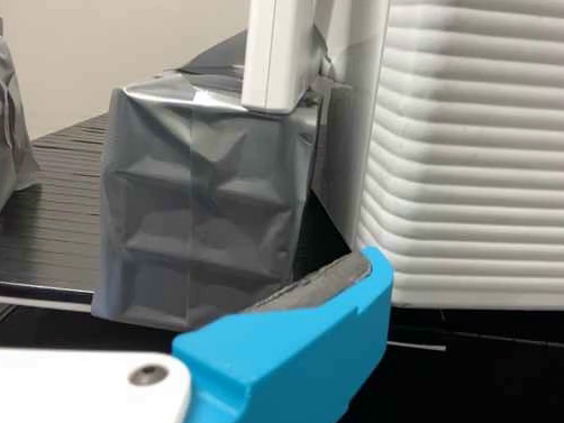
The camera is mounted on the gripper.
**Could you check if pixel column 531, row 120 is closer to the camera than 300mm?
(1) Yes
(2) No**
1

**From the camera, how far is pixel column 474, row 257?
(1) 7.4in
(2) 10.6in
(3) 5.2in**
1

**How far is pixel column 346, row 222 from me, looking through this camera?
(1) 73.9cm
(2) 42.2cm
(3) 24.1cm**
3

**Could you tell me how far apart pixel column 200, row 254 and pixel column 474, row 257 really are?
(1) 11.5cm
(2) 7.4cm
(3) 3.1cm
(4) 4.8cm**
1

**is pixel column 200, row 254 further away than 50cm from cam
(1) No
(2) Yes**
1

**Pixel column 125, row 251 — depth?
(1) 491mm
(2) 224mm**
2

